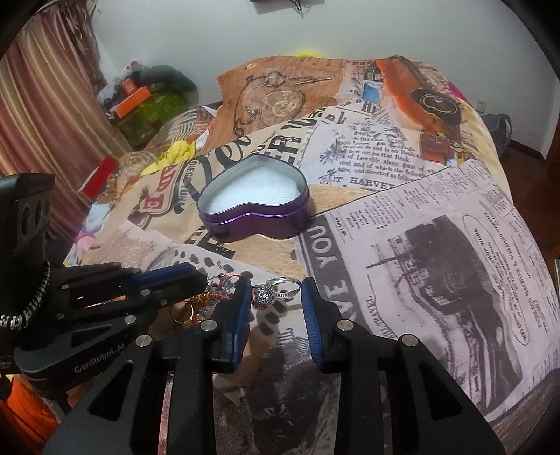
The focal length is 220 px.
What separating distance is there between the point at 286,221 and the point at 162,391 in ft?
0.476

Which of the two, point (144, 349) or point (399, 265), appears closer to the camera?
point (144, 349)

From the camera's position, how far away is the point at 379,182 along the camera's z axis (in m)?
0.198

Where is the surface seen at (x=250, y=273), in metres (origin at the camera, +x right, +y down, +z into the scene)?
(-0.018, 0.033, 0.166)

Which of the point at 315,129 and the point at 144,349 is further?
the point at 315,129

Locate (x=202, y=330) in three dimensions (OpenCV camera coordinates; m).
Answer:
(-0.027, 0.038, 0.074)

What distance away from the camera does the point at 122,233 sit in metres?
0.251

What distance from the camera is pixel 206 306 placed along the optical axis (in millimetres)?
141

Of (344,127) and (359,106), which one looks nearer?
(344,127)

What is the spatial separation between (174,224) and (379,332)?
252 mm

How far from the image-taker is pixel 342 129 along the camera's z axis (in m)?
0.260

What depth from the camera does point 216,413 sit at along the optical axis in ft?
0.280

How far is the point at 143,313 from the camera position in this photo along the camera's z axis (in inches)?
4.05

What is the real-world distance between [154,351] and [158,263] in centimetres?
15.0

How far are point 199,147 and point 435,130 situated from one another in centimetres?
67.3

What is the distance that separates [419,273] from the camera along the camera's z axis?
5.14 inches

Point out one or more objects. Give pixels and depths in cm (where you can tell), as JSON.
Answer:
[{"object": "gold ring", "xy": [184, 313]}, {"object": "bedspread", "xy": [437, 245], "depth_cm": 13.7}, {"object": "silver stone ring", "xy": [276, 290]}, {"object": "curtain", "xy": [42, 116]}]

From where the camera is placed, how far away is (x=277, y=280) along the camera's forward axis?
0.158m
